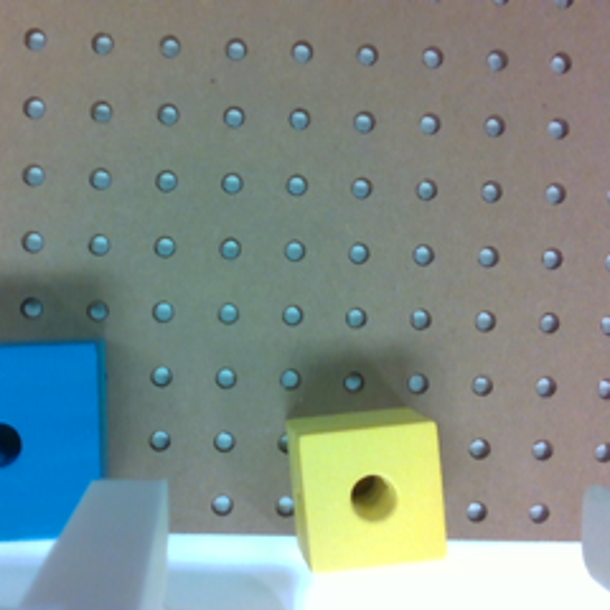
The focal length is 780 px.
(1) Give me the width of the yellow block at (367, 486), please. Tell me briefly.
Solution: The span of the yellow block at (367, 486) from edge to edge is 2.0 inches.
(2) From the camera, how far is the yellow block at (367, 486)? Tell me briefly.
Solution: The camera is separated from the yellow block at (367, 486) by 11.7 inches.
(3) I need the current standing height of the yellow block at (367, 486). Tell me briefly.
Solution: The yellow block at (367, 486) rises 1.2 inches from the table.
